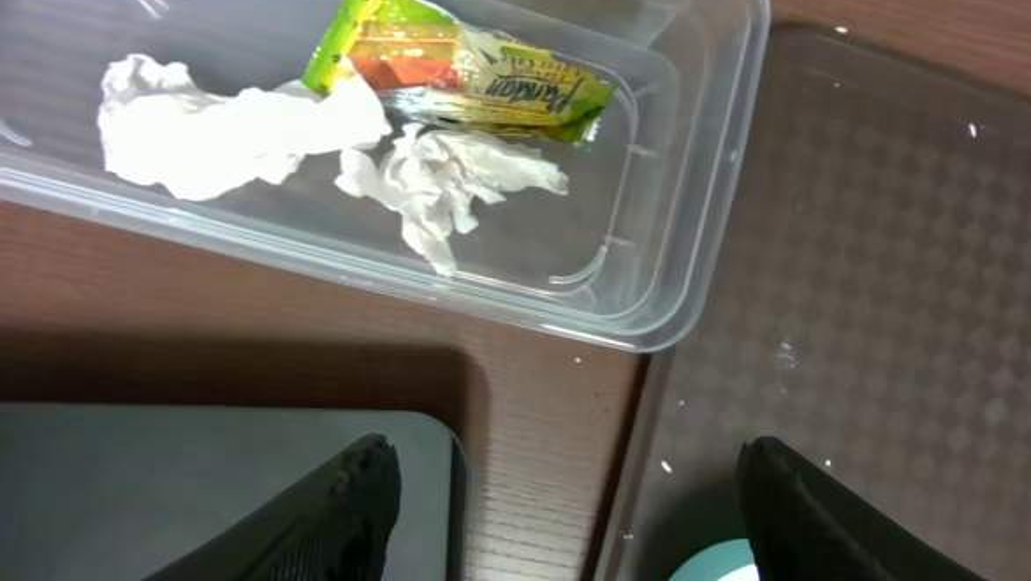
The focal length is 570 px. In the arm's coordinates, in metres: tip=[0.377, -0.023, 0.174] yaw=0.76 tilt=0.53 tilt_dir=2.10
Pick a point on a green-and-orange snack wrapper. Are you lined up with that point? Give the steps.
Green-and-orange snack wrapper: pixel (467, 80)
Going straight down, the gripper lands at: (514, 355)
Gap right in the image ~ -0.024 m
Gap up in the image ~ 0.125 m
Image right, in the arm's axes = (cos(yaw), sin(yaw)) = (cos(0.76), sin(0.76)) = (0.725, 0.689)
Image up, in the arm's axes = (-sin(yaw), cos(yaw)) = (-0.689, 0.725)
Move = gap right * image right + gap up * image up = -0.024 * (0.725, 0.689) + 0.125 * (-0.689, 0.725) = (-0.104, 0.074) m
Goal = tip + move = (0.377, -0.023) + (-0.104, 0.074) = (0.273, 0.051) m
Length of the move = sqrt((-0.104)**2 + 0.074**2) = 0.128 m
Lined up (within 0.02 m)? 0.128 >= 0.02, so no
